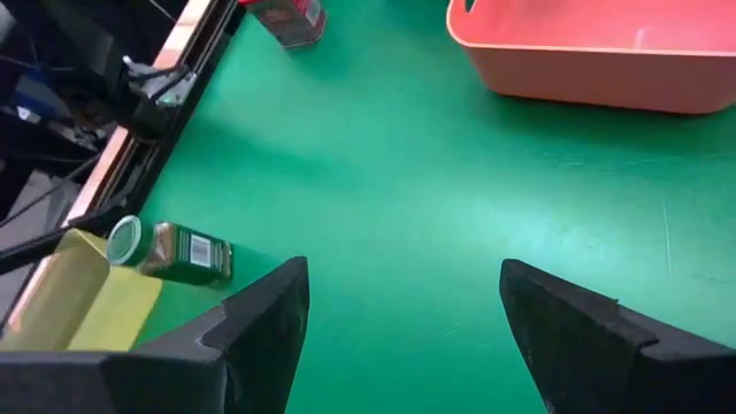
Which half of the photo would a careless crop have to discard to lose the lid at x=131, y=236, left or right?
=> left
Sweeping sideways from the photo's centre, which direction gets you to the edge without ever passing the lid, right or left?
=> right
